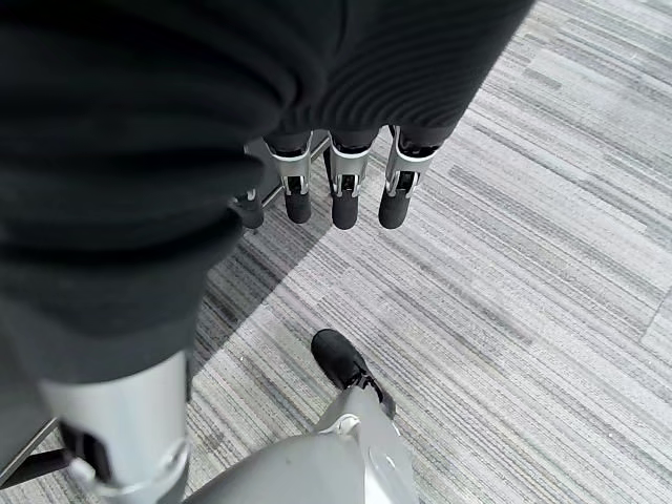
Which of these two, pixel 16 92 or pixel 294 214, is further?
pixel 294 214

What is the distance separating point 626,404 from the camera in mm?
511

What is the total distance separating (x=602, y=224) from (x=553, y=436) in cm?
38.8

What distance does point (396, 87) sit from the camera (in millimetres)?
77

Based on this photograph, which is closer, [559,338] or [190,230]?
[190,230]

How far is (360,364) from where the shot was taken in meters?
0.549

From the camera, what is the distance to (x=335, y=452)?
239mm

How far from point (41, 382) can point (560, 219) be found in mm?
758

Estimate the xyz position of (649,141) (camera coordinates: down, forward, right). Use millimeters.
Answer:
(-255, 649, 658)

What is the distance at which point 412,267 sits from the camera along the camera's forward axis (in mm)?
623

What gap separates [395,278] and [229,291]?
1.054 feet

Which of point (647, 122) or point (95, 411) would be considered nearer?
point (95, 411)

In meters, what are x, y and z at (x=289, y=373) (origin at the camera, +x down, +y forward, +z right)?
(0.184, 0.583, -0.053)

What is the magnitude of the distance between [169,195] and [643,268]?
2.577 ft

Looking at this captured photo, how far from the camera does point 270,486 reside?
0.164 metres

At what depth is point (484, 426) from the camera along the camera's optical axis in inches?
20.70

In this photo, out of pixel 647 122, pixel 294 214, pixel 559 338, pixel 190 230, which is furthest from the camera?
pixel 647 122

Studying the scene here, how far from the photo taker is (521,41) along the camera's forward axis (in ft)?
2.523

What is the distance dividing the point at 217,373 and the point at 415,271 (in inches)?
16.01

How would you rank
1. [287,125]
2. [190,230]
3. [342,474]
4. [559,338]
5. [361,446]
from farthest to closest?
[559,338] > [361,446] > [342,474] > [287,125] > [190,230]

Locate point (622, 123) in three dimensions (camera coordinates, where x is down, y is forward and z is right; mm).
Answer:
(-298, 669, 619)

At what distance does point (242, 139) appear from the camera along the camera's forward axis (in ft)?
0.208

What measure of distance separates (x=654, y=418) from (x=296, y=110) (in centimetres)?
72.2
